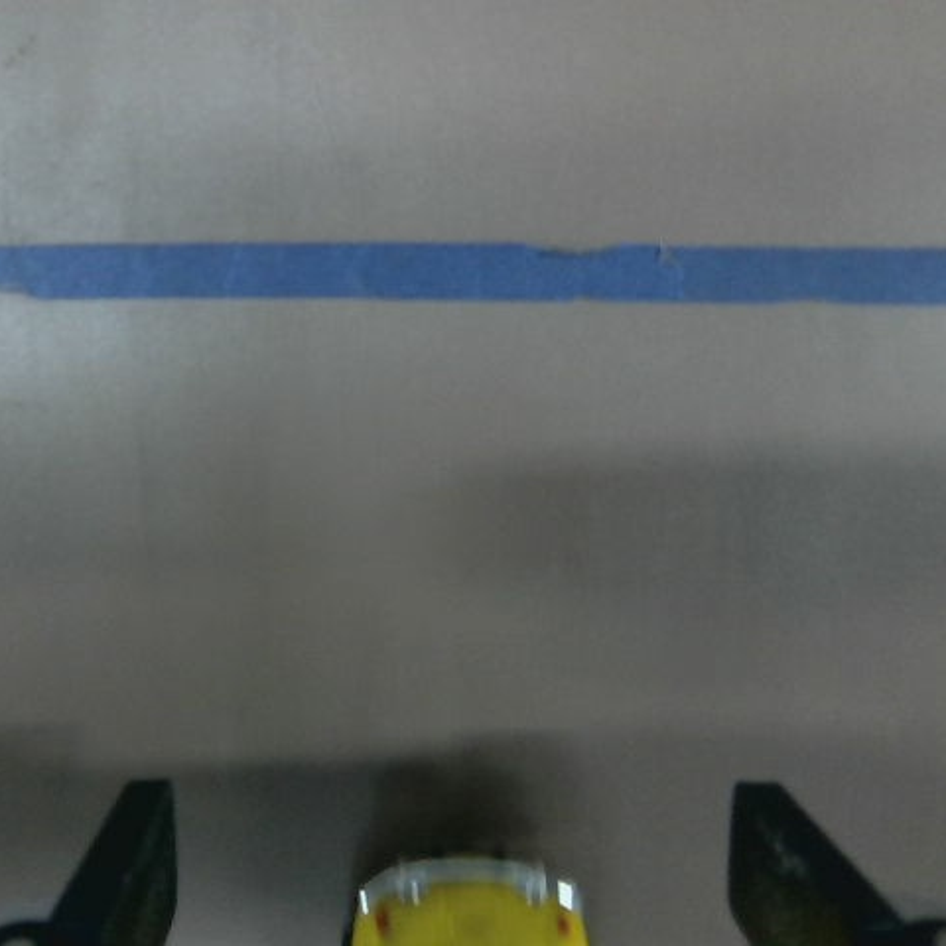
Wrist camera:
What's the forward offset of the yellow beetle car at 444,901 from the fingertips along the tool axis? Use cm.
0.9 cm
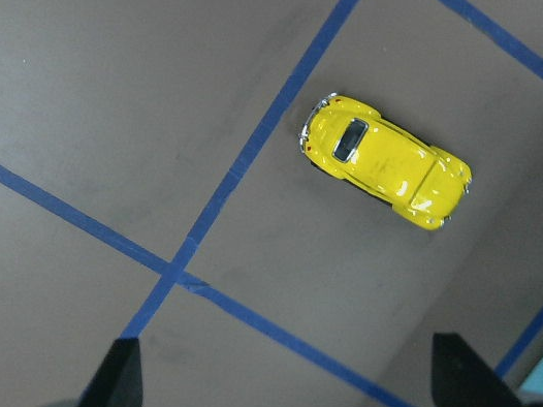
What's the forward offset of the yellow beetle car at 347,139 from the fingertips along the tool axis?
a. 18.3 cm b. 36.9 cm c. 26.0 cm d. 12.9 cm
d
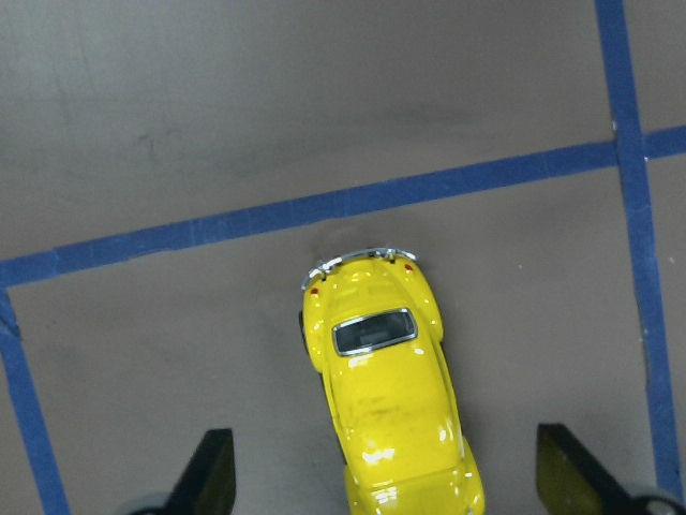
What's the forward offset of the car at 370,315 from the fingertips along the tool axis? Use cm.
0.5 cm
